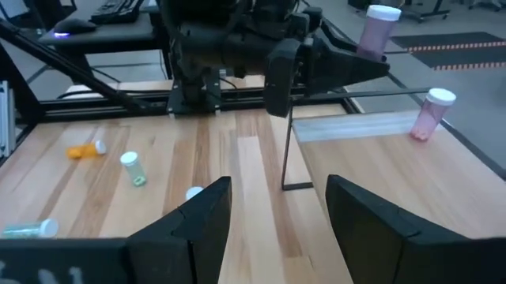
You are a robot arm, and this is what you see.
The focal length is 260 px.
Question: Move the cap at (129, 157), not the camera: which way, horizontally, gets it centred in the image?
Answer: right

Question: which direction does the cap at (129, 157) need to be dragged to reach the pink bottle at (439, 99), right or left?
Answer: right

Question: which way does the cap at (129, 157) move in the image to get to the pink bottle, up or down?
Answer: up

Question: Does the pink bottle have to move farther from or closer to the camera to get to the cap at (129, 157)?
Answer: farther

